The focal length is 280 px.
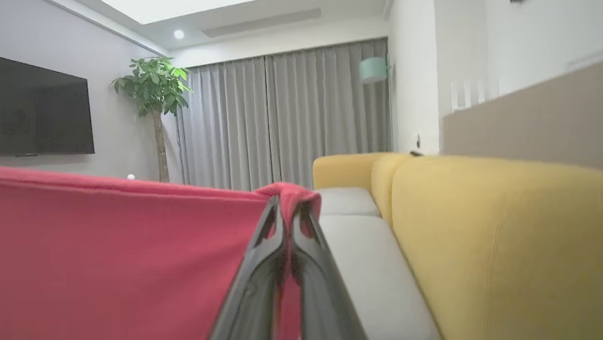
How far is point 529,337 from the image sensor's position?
0.453 metres

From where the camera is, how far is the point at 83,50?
2610mm

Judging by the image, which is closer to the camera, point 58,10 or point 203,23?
point 58,10

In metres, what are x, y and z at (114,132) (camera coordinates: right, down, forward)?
(-1.991, -0.398, 2.894)

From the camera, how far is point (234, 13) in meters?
3.261

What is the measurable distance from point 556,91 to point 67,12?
3522mm

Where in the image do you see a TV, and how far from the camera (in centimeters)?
[6, 106], 183.9 centimeters

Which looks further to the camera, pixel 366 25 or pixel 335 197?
pixel 366 25

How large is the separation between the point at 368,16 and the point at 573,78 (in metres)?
3.281

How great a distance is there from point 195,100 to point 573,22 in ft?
12.806

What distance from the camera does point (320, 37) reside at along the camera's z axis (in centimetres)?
361.5

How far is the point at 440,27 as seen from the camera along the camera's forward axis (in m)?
1.661

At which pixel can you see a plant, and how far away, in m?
(154, 89), 3.110 m

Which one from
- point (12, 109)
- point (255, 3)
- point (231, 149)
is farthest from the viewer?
point (231, 149)

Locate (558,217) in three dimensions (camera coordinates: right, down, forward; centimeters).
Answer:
(40.0, 7.3, 44.4)

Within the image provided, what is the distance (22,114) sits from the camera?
1.954 m

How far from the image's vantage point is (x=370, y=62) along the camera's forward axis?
304.5 cm

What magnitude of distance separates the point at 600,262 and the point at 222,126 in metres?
3.931

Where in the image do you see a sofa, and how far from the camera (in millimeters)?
[492, 250], 479 millimeters

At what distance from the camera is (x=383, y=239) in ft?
3.773
